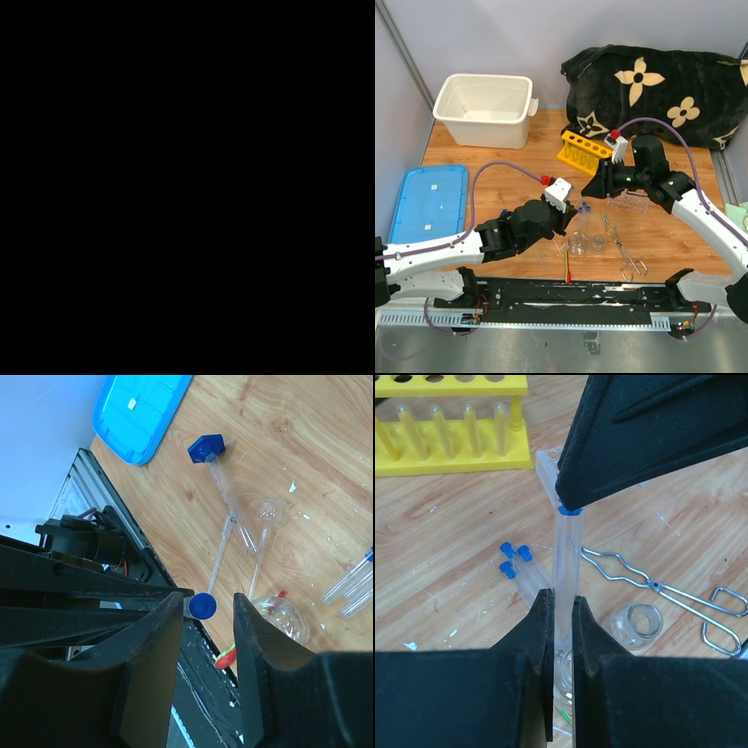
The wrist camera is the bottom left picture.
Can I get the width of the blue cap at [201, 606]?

Approx. 1.4 cm.

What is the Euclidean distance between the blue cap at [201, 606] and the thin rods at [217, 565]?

Approx. 28.8 cm.

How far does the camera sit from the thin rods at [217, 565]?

Approx. 43.1 cm.

